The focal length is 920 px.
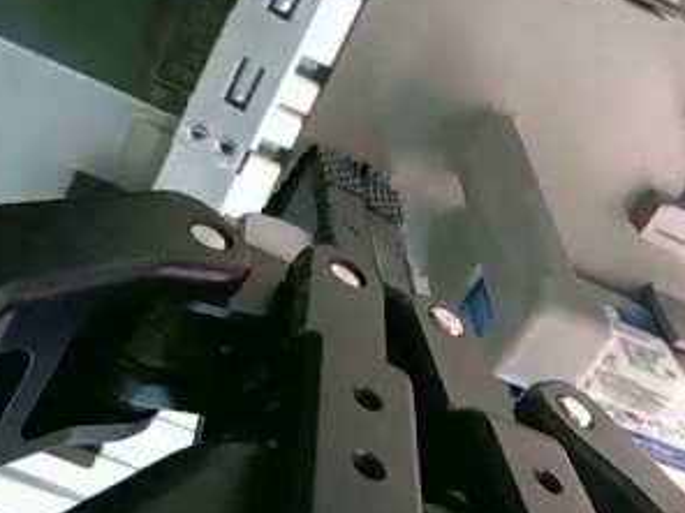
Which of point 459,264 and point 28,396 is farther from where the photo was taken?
point 459,264

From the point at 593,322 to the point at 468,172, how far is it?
12.2 centimetres

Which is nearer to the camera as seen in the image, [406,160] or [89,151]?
[89,151]

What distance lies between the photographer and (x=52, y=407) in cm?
10.5

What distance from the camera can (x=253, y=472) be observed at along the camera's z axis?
0.09 m

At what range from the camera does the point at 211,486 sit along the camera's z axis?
8.6 centimetres

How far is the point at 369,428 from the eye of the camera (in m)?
0.09

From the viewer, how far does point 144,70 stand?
0.22 m

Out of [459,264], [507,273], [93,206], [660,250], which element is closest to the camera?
[93,206]

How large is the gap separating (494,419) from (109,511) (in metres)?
0.05

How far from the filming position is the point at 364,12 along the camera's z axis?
1.154 feet

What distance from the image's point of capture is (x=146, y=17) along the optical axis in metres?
0.24

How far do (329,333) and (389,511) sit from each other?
1.16 inches

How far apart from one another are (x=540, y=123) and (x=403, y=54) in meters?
0.06

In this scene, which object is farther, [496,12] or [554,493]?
[496,12]

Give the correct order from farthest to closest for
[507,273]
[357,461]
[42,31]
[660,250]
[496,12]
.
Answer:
1. [660,250]
2. [496,12]
3. [507,273]
4. [42,31]
5. [357,461]

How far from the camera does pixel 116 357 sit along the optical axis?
0.11 m

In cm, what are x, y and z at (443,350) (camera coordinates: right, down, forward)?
(1.3, 1.3, 12.6)

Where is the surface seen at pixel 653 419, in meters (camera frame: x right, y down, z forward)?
(0.110, 0.058, 0.334)

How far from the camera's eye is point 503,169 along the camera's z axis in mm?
341

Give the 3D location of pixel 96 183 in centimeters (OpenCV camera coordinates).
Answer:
(-5.9, -1.7, 21.6)

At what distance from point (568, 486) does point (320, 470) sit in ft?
0.11

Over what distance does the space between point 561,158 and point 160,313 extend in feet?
0.98
